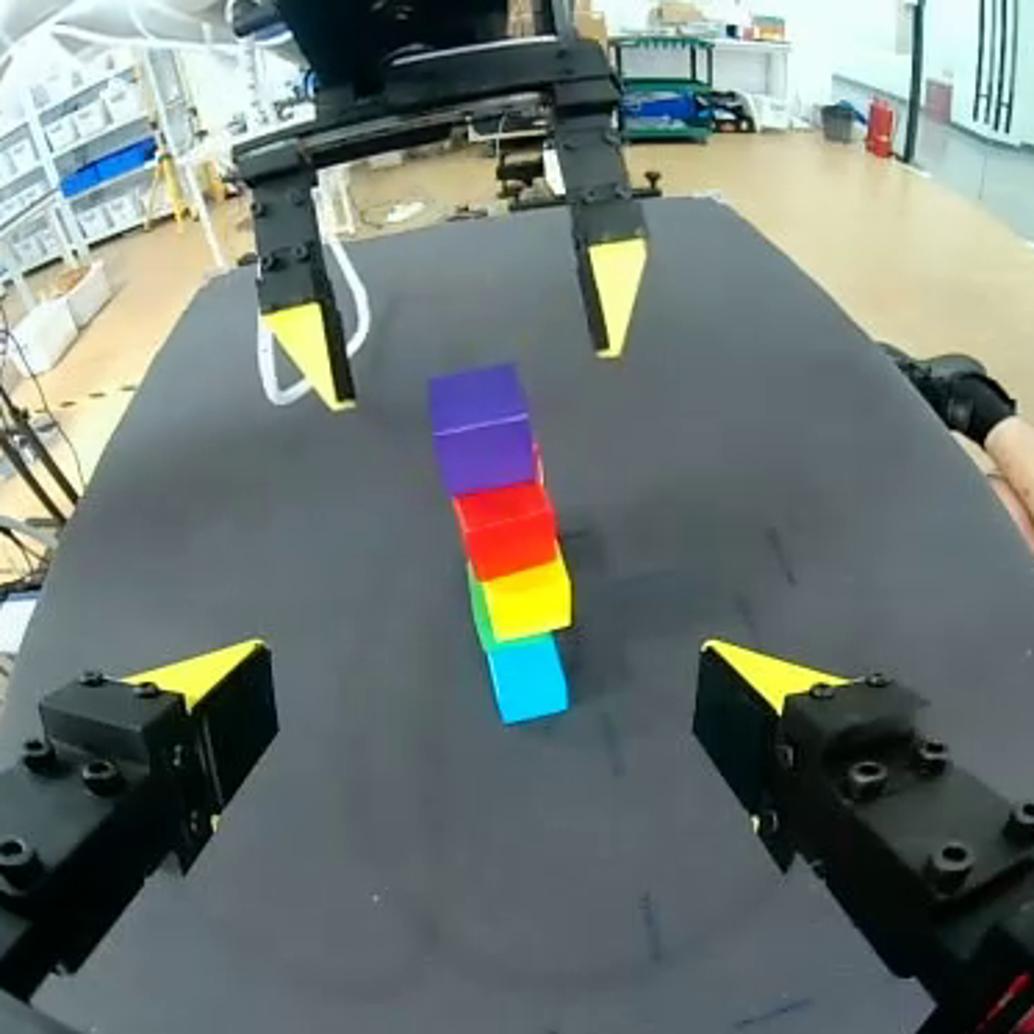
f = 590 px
The purple cube at (483, 450) — how wide is it in reality, in centimeters?
2.9 cm
Across, is the red cube at (508, 522) bigger than 7.1 cm? Write 1 for yes and 0 for no.
0
